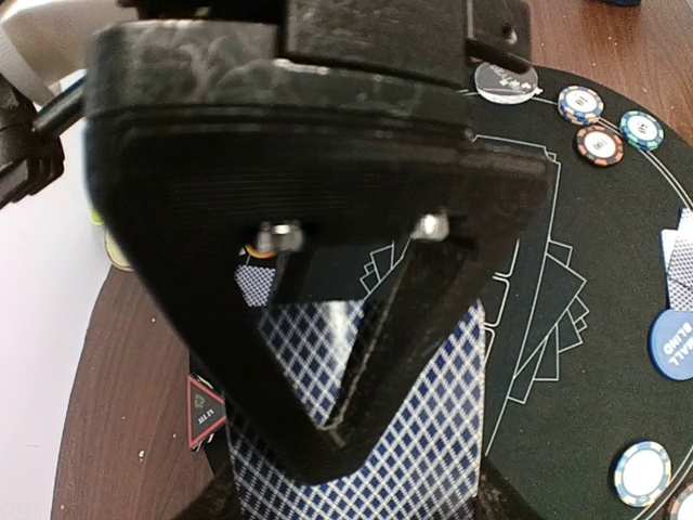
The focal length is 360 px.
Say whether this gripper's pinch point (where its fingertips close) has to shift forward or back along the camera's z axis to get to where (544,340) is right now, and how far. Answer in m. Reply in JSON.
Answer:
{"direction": "forward", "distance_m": 0.116}

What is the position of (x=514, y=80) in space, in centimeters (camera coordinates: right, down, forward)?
(14.7, -17.6, 28.5)

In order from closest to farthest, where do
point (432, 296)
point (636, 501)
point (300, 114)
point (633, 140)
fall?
point (300, 114) < point (432, 296) < point (636, 501) < point (633, 140)

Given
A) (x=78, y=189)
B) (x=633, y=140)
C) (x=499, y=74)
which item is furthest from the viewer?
(x=78, y=189)

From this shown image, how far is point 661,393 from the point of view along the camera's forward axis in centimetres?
16.7

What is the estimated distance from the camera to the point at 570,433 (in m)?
0.18

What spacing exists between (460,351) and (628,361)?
0.20m

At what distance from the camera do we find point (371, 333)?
69 millimetres

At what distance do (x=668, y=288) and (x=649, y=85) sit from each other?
213 mm

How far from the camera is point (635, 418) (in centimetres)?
16.9

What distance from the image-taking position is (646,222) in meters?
0.21

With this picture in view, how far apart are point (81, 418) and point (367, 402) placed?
45.4cm

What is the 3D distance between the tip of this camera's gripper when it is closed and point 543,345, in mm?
165

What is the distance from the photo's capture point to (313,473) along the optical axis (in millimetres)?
68

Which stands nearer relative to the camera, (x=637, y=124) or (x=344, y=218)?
(x=344, y=218)

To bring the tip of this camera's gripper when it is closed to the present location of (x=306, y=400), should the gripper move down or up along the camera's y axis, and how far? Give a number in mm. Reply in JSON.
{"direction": "up", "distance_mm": 26}

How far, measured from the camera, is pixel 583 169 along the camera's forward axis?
0.783ft

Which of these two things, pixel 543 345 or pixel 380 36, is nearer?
pixel 380 36

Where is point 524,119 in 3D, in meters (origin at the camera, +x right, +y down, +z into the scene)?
(0.145, -0.130, 0.273)

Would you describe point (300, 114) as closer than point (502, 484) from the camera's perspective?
Yes

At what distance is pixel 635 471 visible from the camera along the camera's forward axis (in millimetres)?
152

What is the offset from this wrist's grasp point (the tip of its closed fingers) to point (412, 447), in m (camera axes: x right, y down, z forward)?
(0.010, -0.017, -0.025)

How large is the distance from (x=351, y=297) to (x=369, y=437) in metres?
0.20

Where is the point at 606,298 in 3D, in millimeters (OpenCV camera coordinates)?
(166, 18, 203)

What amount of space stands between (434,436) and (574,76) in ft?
1.16

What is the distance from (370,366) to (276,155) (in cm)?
4.6

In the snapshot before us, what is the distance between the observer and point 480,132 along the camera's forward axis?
283 millimetres
